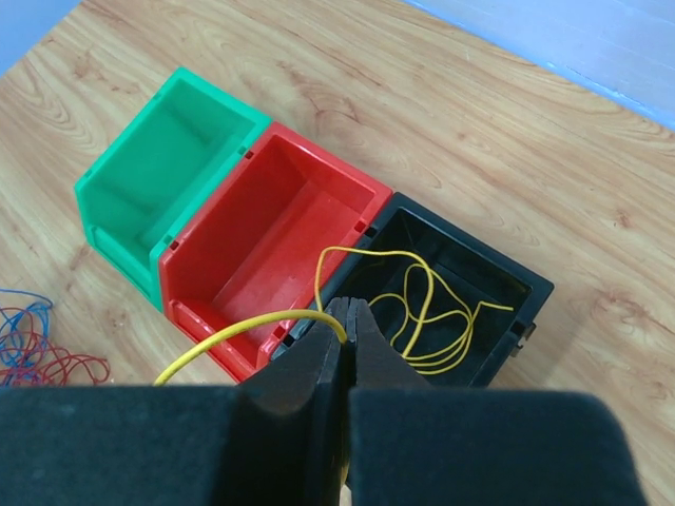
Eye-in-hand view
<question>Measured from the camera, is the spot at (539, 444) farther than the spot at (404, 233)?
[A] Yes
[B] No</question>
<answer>[B] No</answer>
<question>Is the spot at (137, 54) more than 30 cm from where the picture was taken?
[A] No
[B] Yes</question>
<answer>[B] Yes</answer>
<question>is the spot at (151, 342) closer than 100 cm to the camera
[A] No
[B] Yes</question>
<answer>[B] Yes</answer>
